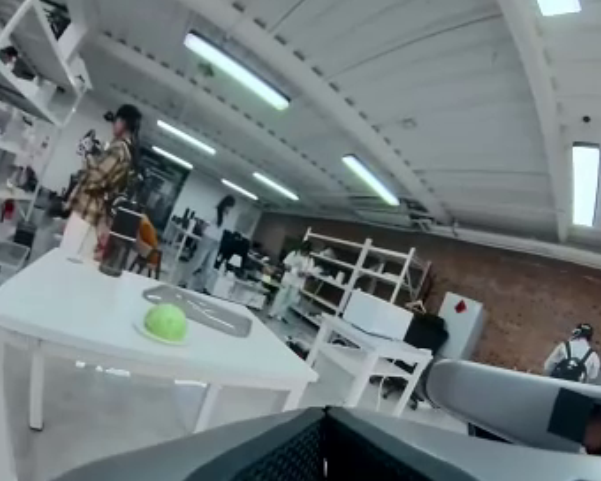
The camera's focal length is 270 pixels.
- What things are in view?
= There are white tables, a green round object on a plate, a grey tray, a dark container, shelves, a white box, ceiling lights and several people.
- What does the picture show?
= It shows a busy indoor workspace with people in the background and a white table holding a green object on a plate beside a grey tray.
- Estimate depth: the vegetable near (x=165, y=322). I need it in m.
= 0.55
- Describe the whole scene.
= This is a tilted, wide-angle view of a bright workshop-like room with a white ceiling, strip lights and a brick wall. A white table in front holds a round green object on a white plate, a grey tray and a dark container. Several people stand farther back among shelves and other furniture, and dark gripper parts show at the bottom.
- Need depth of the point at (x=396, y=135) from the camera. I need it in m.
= 3.02
